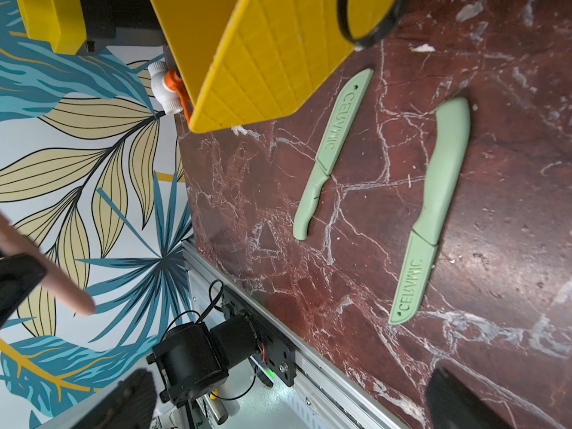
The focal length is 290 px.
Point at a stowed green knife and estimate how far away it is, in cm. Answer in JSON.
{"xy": [351, 95], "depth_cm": 22.5}
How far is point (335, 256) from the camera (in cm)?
29.1
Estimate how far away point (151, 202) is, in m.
0.634
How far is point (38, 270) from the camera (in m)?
0.162
